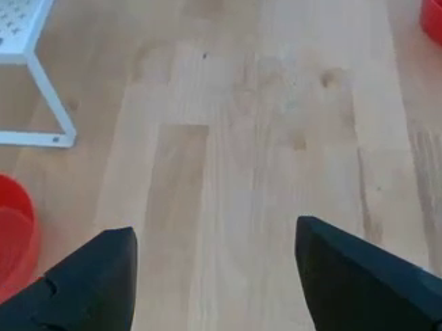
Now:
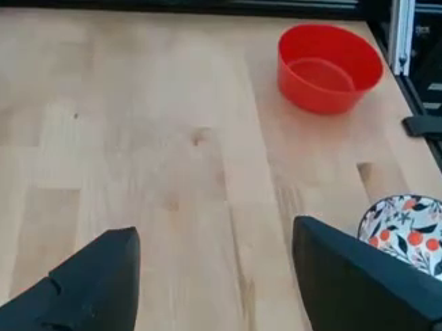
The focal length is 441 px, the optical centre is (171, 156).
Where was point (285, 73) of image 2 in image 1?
[431, 9]
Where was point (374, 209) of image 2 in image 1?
out of view
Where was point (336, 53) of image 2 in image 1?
out of view
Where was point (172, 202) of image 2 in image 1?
[298, 142]
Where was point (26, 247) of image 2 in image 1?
[159, 176]
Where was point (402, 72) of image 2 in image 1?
out of view
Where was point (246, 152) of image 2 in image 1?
[379, 94]
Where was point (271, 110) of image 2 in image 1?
[411, 50]
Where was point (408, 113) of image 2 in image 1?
out of view
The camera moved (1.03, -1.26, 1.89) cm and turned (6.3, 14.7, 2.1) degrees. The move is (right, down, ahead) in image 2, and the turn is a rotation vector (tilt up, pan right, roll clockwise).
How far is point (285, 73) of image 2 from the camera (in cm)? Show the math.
In image 1: (431, 9)
Lens distortion: small
With the camera's turn undone = (431, 9) rotated by (-6.3, -14.7, -2.1) degrees = (287, 67)
Parallax in y = 67 - 73 = -6 px, too small to triangulate
Depth ~ 48.2 cm
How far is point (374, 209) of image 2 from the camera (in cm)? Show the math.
In image 1: out of view, so can't triangulate
Depth ~ 36.0 cm
